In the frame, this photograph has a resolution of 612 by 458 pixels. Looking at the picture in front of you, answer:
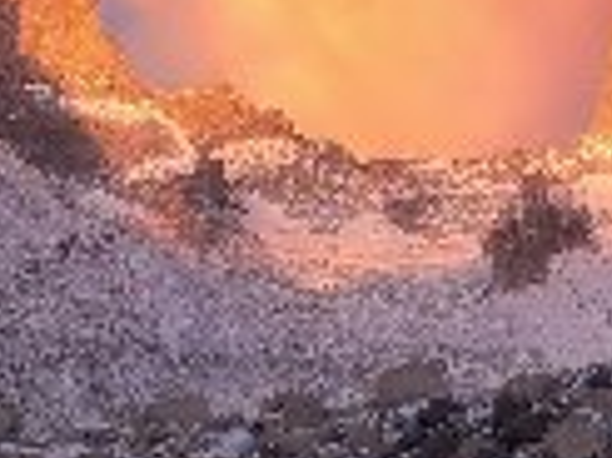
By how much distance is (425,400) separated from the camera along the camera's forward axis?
27.1 metres

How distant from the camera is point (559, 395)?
76.4 feet

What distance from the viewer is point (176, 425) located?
98.8 ft

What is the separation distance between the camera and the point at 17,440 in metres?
30.6

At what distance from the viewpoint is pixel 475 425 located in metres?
23.6

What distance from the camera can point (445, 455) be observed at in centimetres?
2250

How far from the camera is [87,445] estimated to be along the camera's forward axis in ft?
97.2

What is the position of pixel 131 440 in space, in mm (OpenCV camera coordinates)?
(-2118, 2633, 29318)

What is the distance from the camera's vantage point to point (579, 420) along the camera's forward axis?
21.3 m

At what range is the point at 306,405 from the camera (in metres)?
29.0
